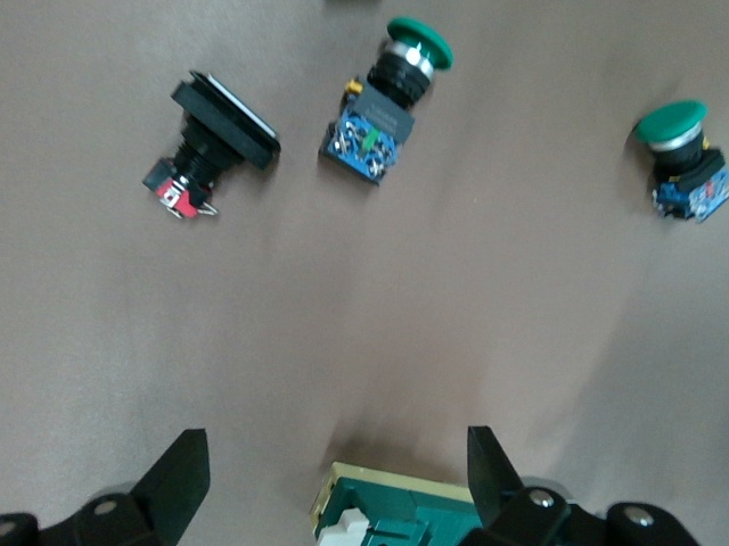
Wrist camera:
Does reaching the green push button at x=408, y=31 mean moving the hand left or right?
right
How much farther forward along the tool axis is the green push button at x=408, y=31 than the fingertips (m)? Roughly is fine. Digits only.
0.07
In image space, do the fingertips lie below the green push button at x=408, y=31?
yes
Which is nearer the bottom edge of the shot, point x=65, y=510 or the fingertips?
point x=65, y=510
